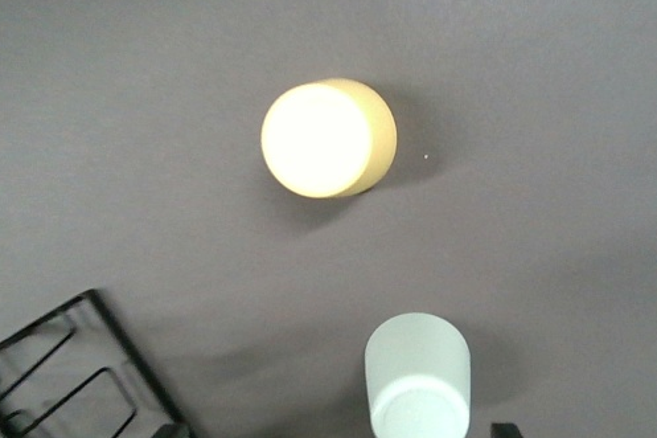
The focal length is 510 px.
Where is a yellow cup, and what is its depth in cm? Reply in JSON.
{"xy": [328, 139], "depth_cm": 25.8}
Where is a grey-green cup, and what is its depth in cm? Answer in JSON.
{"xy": [418, 385], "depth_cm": 28.9}
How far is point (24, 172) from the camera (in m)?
0.36
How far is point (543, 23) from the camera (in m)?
0.32
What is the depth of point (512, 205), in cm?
34.5
